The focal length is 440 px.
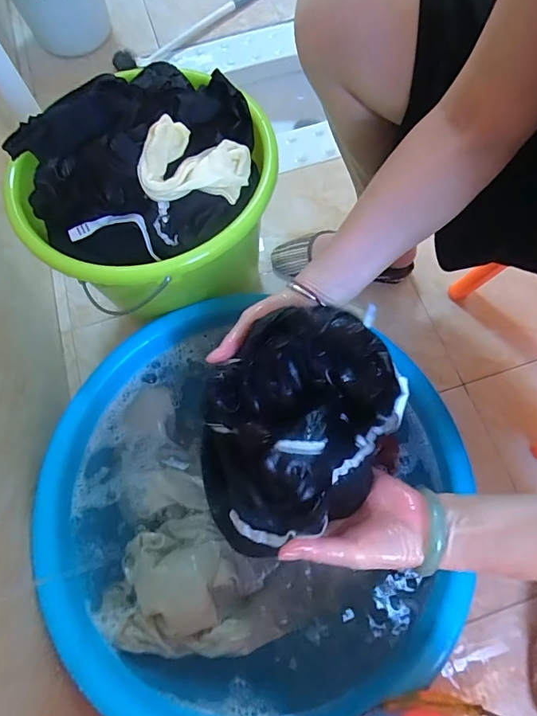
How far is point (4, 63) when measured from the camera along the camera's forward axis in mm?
710

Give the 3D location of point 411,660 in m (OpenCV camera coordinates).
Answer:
(0.149, 0.311, 0.483)

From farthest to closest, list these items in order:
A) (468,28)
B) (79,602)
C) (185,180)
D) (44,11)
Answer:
(44,11) → (79,602) → (185,180) → (468,28)

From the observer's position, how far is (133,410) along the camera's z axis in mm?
589

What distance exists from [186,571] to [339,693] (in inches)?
7.88

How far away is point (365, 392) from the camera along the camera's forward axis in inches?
15.33

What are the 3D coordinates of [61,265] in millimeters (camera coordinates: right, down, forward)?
(-224, -103, 478)

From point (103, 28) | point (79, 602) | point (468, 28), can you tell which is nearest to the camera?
point (468, 28)

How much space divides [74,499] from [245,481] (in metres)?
0.269

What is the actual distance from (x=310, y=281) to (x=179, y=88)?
0.885 feet

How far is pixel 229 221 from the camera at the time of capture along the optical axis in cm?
48.8

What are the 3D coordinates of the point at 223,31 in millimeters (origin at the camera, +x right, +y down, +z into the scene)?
(-106, -779, 1001)

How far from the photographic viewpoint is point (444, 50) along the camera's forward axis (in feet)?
1.185

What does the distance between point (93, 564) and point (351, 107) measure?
22.70 inches

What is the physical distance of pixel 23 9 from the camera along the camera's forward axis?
898 mm

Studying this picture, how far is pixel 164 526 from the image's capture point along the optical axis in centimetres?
55.0

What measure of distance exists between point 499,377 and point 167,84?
646 millimetres

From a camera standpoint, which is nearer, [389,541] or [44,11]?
[389,541]

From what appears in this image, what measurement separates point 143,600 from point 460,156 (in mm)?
536

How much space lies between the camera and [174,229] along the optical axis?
495 mm

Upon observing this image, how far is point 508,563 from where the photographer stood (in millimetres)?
333

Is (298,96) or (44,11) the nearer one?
(44,11)

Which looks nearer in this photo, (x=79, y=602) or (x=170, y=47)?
(x=79, y=602)
